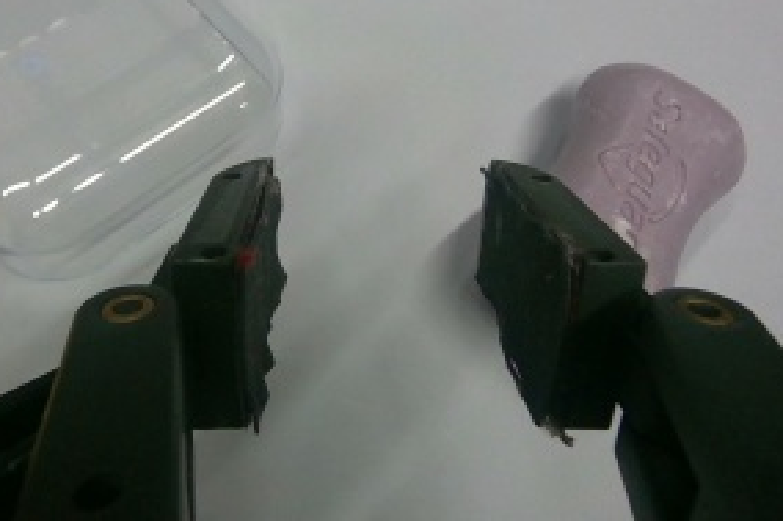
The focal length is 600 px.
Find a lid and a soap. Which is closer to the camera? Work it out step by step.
Lid: pixel (51, 67), depth ≈ 18.9 cm
Soap: pixel (652, 172), depth ≈ 15.4 cm
Comparison: 15.4 < 18.9
Answer: soap
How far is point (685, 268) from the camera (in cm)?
17.8
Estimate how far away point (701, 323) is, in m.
0.069
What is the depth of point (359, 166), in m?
0.183
